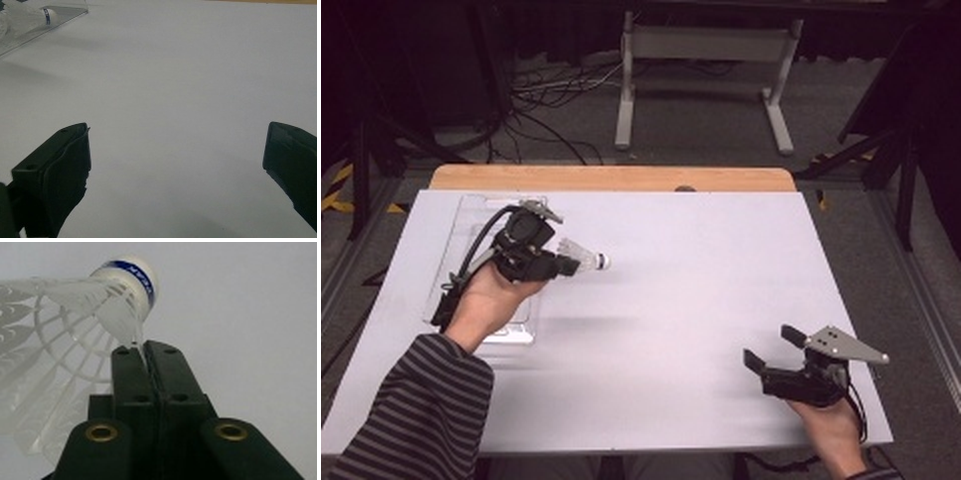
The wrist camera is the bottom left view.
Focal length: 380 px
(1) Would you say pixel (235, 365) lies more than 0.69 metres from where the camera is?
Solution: No.
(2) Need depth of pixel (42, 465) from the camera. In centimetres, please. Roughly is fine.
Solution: 21 centimetres.
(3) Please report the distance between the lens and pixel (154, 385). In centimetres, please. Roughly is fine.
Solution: 10 centimetres.
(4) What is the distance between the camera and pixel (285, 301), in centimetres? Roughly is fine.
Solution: 31 centimetres.
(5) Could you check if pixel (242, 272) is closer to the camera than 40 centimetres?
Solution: Yes.
